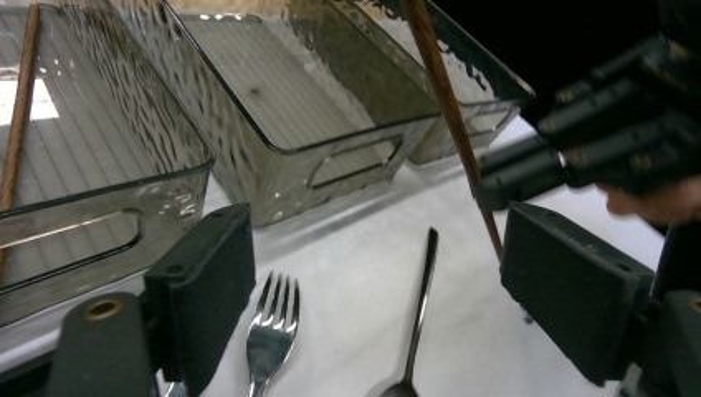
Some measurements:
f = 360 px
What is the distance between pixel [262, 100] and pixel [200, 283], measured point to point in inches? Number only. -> 10.9
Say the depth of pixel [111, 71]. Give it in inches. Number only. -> 9.5
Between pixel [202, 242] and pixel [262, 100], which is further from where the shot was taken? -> pixel [262, 100]
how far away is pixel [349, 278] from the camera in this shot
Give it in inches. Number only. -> 9.6
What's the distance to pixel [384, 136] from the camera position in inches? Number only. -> 9.6
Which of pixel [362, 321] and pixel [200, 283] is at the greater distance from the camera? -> pixel [362, 321]
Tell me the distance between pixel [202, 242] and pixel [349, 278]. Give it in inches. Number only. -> 6.9
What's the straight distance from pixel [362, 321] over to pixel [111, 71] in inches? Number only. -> 9.3
